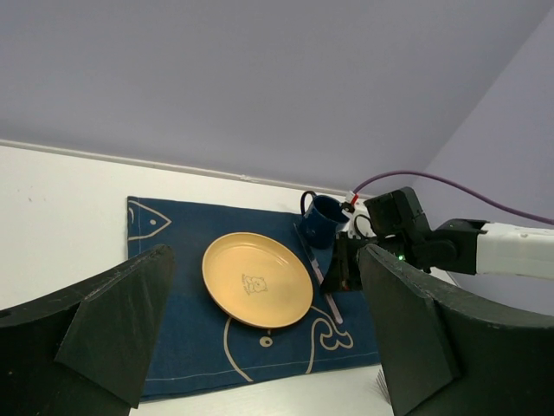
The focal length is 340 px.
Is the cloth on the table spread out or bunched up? The cloth is spread out flat on the table.
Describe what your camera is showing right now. A yellow plate with a small drawing on it and a dark blue mug sit on a dark blue cloth on a white table, with my dark gripper fingers in the foreground and another robot arm reaching in from the right.
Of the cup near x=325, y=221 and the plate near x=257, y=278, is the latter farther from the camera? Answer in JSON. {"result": false}
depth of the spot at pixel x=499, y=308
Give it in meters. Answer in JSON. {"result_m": 0.077}
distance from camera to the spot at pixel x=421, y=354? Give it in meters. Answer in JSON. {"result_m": 0.089}
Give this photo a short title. Table Setting with Robot Arm
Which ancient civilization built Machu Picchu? The Inca
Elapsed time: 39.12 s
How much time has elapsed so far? 39.12 seconds have elapsed.
